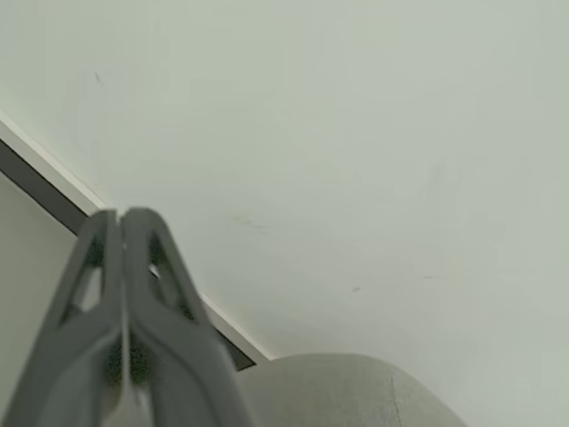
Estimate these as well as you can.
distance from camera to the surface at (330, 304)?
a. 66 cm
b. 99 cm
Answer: b
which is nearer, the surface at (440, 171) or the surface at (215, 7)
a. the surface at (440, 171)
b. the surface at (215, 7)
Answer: b
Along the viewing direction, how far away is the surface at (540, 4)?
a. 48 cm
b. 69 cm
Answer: b
